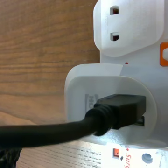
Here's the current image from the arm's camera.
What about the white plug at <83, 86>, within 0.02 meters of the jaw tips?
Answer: No
